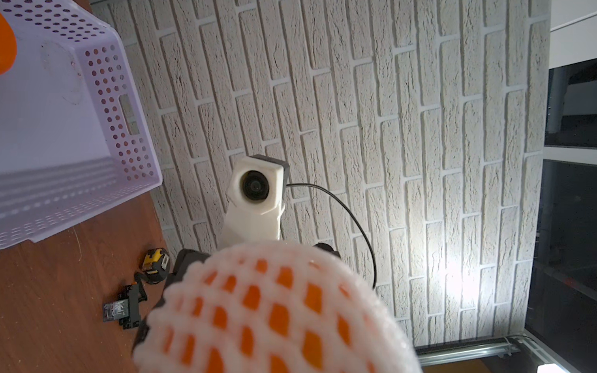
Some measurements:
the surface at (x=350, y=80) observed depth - 63 centimeters
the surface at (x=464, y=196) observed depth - 69 centimeters
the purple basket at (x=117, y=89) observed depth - 47 centimeters
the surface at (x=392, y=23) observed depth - 61 centimeters
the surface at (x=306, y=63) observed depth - 62 centimeters
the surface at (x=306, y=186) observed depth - 67 centimeters
